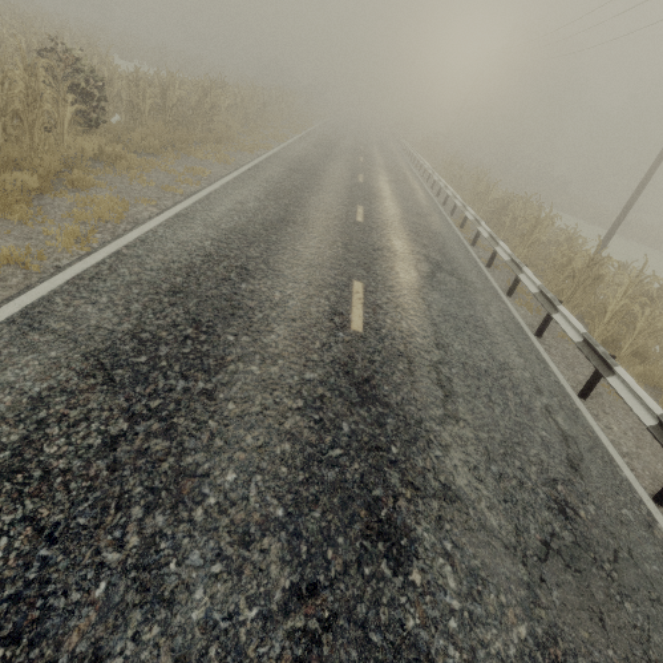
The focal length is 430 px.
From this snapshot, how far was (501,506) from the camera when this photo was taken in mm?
3985

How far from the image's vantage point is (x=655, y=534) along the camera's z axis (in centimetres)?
444

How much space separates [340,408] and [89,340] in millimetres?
2571

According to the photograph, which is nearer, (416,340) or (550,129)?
(416,340)

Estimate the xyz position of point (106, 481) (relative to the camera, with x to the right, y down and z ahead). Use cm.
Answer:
(-156, 103, 310)

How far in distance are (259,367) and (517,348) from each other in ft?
15.9

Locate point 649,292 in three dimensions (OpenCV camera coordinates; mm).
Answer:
(8116, -1005, 10488)

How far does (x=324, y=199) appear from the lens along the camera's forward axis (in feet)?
38.9

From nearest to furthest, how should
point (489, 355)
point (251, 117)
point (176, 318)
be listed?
point (176, 318) → point (489, 355) → point (251, 117)

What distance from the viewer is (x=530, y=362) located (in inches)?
278

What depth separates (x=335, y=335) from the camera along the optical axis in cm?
566

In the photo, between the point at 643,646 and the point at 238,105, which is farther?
the point at 238,105

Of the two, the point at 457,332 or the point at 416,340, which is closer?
the point at 416,340

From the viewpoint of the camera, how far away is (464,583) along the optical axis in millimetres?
3213

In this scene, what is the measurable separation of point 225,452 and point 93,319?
2.23 m

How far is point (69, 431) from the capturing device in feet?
11.0

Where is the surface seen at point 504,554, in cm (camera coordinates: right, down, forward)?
(142, 182, 354)

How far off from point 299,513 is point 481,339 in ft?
16.1

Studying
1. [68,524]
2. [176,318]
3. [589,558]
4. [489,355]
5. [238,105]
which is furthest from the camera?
[238,105]

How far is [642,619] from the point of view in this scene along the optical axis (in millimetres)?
3471
